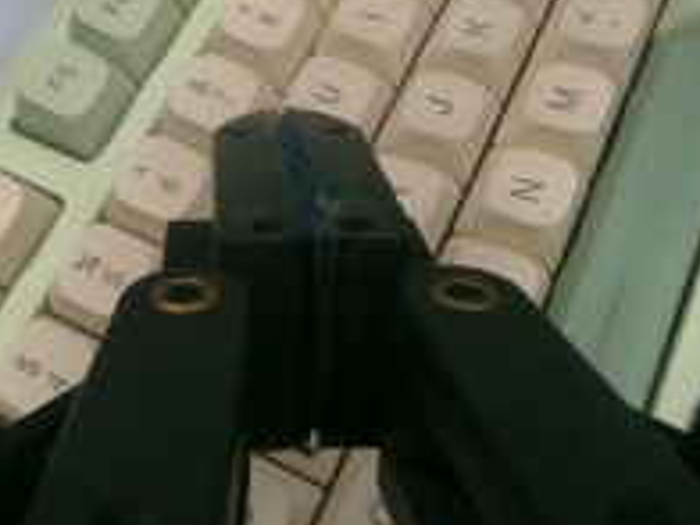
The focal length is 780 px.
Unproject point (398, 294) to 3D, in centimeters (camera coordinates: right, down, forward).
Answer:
(0.4, 0.3, 7.7)

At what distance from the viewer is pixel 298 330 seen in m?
0.085

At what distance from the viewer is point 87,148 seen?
0.139m

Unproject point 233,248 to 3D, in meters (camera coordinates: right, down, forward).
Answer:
(-0.013, -0.002, 0.082)

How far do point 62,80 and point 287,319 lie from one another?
0.261ft

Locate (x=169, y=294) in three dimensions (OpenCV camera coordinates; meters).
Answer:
(-0.018, 0.003, 0.076)

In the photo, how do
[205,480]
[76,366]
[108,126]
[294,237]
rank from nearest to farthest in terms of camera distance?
[205,480], [294,237], [76,366], [108,126]

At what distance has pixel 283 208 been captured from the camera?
0.288 feet

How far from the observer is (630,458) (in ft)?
0.193

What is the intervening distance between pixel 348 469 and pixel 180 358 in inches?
2.32

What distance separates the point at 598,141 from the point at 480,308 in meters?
0.072

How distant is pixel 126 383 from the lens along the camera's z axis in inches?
2.44

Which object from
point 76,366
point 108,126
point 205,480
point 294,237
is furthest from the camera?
point 108,126

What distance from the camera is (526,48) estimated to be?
14.8cm

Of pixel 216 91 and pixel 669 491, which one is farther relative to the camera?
pixel 216 91

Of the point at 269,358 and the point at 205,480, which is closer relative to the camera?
the point at 205,480

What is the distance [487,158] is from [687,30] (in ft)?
0.146

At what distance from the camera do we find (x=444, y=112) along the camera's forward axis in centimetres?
13.8

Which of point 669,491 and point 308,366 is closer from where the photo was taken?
point 669,491

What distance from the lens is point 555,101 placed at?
13.8cm

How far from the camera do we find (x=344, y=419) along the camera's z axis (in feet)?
0.283

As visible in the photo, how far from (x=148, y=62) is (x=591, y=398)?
0.110 meters

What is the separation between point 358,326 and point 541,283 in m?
0.052
